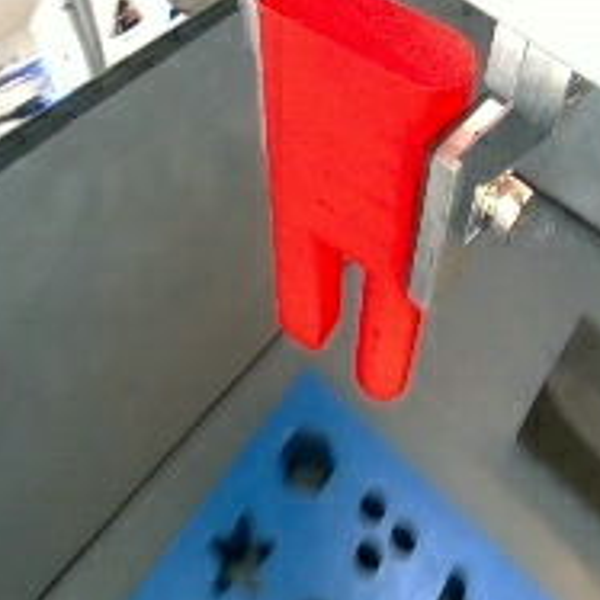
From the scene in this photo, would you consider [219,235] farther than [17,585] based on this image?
Yes

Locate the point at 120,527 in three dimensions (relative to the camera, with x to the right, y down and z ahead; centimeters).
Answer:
(-14.3, 13.7, 40.6)

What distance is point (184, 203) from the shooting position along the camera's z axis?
433 millimetres

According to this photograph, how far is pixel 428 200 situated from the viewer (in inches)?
4.37

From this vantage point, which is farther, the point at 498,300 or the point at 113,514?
the point at 498,300

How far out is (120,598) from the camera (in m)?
0.382

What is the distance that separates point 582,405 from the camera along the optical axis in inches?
17.04

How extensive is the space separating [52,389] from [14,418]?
2.8 cm

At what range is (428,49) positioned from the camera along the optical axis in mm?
110

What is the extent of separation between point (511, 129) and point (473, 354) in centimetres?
39.6

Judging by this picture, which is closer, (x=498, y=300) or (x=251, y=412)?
(x=251, y=412)

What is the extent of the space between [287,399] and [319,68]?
0.298m

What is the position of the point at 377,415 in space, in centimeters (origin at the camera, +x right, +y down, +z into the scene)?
(6.9, 7.7, 44.5)

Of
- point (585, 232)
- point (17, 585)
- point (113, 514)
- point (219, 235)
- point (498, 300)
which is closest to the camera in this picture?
point (17, 585)

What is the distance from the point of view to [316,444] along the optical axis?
0.395m

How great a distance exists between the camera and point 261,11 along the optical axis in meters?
0.121

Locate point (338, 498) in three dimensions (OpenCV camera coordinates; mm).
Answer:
(28, 107, 359)

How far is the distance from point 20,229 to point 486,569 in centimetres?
37.3

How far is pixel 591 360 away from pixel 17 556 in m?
0.484

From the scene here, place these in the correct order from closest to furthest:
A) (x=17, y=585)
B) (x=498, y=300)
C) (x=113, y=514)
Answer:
1. (x=17, y=585)
2. (x=113, y=514)
3. (x=498, y=300)

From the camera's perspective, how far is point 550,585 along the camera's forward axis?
37.2 centimetres

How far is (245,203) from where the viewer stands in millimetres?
461

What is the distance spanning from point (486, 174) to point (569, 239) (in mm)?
503
